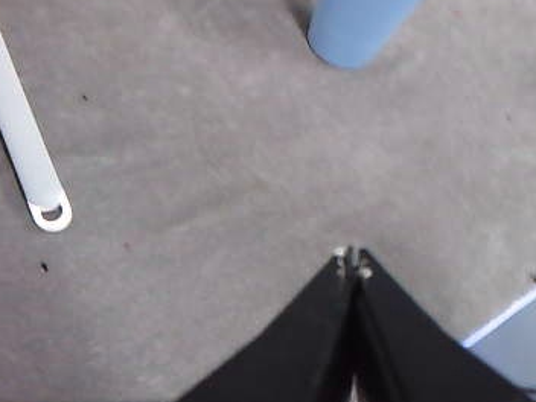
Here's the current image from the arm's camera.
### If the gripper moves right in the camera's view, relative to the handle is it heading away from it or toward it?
away from it

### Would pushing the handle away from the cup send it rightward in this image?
no

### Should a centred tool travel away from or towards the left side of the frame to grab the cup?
away from

